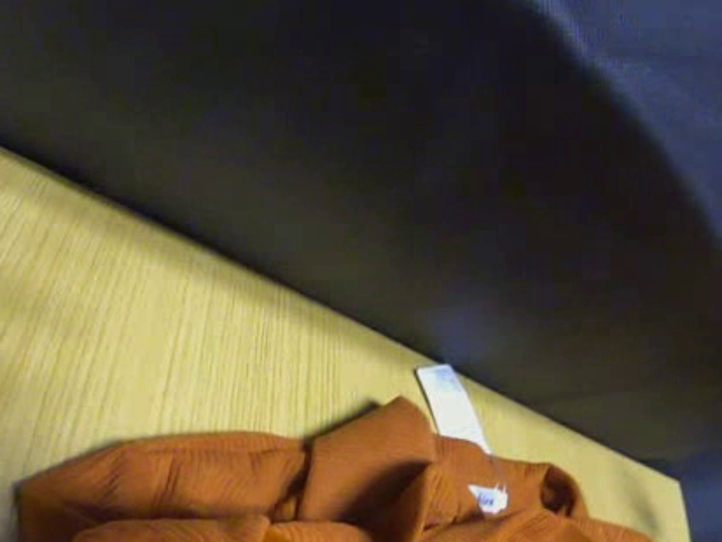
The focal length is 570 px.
closest between the surface at column 315, row 9 and the surface at column 518, row 397: The surface at column 315, row 9.
the surface at column 168, row 291 distance to camera: 0.192 metres.
farther from camera (the surface at column 163, row 324 vs the surface at column 371, row 371): The surface at column 371, row 371.
depth of the surface at column 562, row 74: 0.113 metres.
dist the surface at column 518, row 397 to the surface at column 562, row 74: 0.244 metres.
